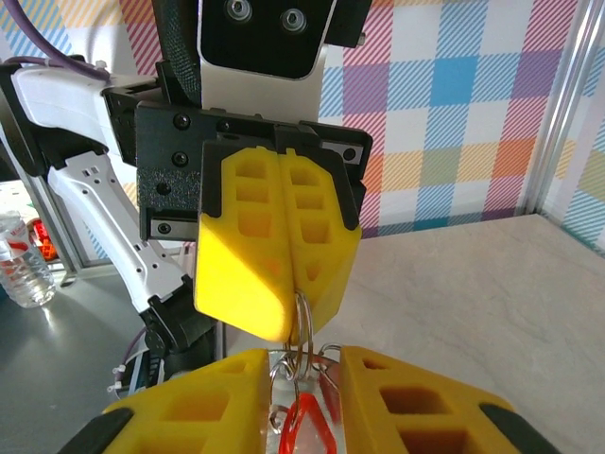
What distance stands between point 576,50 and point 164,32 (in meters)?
0.847

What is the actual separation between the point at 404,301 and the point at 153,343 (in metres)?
0.398

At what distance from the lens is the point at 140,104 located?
0.445 ft

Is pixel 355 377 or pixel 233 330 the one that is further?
pixel 233 330

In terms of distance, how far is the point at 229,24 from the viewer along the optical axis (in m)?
0.125

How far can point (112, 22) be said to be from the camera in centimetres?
56.8

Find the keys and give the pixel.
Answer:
(302, 430)

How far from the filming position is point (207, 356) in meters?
0.490

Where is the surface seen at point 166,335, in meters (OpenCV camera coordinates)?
(-0.153, 0.125, 0.432)

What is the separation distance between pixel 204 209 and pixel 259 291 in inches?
1.14

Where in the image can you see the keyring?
(304, 343)

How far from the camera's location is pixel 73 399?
19.64 inches

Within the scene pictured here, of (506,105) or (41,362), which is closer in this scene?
(41,362)

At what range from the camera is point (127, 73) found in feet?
1.993

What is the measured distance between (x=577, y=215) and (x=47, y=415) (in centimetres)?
100.4

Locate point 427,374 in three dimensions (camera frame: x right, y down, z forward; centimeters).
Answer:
(2.6, 2.9, 7.4)

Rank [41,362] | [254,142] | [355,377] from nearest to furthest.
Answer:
[355,377], [254,142], [41,362]

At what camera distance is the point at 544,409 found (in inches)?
17.92

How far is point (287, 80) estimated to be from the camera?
151 millimetres
